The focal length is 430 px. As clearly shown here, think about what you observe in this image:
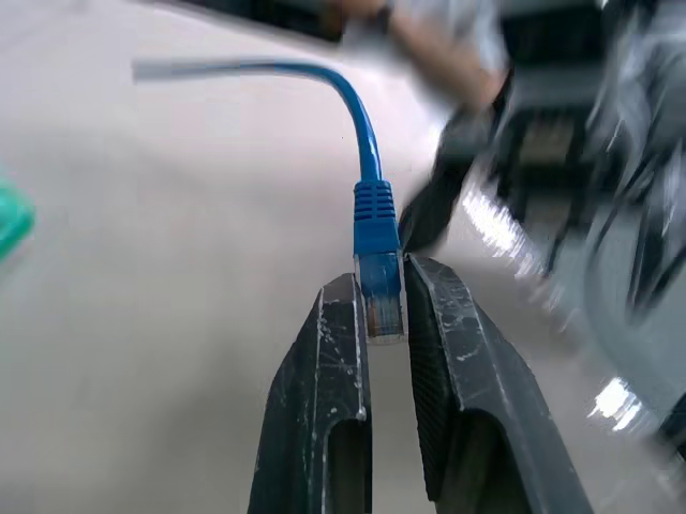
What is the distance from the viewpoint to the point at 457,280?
8.6cm

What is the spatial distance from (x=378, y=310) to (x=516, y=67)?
0.130 meters

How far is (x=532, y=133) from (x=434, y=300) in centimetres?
12.8

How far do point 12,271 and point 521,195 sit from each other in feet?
0.716

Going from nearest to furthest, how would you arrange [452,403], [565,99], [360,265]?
[452,403], [360,265], [565,99]

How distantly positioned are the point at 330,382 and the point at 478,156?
160 millimetres

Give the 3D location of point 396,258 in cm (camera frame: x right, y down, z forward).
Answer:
(1.2, 0.0, 9.7)

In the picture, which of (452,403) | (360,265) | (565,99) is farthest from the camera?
(565,99)

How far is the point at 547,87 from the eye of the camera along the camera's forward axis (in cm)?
16.2

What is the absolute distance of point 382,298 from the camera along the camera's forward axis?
92 millimetres

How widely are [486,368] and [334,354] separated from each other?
0.022 m

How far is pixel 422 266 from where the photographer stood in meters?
0.091

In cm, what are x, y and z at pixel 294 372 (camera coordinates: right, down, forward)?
(-0.8, 1.8, 6.5)

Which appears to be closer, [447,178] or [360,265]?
[360,265]

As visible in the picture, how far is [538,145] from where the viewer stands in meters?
0.171

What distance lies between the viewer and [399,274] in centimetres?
9.4

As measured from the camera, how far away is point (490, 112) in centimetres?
18.0

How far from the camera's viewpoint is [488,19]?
17.1cm

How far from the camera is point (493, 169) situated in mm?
189

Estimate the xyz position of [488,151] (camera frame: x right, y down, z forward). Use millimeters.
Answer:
(64, -48, 188)

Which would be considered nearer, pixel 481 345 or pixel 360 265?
pixel 481 345
